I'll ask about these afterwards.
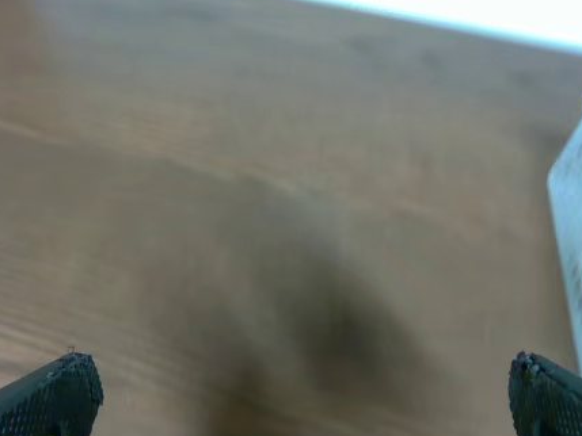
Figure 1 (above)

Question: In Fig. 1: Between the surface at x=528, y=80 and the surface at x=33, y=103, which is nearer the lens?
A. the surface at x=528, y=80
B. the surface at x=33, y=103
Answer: B

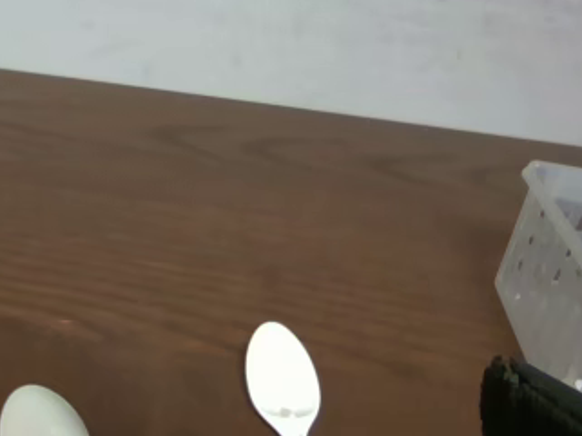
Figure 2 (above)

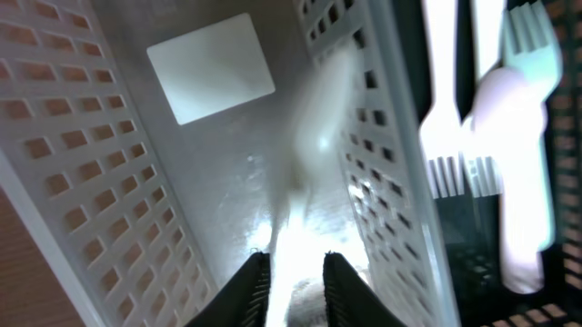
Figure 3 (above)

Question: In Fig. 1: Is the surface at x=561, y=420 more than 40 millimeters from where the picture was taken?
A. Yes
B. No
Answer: A

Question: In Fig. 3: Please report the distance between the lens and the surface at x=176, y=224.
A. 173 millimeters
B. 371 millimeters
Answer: A

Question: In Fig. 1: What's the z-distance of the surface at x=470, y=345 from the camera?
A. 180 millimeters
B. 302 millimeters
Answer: B

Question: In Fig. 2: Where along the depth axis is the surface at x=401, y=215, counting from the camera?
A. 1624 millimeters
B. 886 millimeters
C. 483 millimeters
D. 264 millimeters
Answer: C

